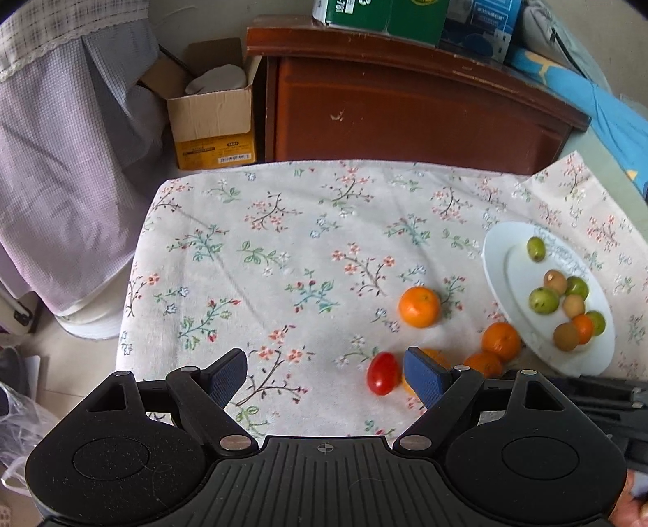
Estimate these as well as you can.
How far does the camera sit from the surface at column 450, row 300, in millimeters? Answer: About 251 millimeters.
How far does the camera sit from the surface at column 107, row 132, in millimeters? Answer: About 298 millimeters.
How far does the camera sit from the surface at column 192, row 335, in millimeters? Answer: About 203 millimeters.
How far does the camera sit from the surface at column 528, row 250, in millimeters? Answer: About 296 millimeters.
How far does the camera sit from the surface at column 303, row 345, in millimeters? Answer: About 211 millimeters.
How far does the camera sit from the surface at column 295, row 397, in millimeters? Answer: About 185 millimeters.
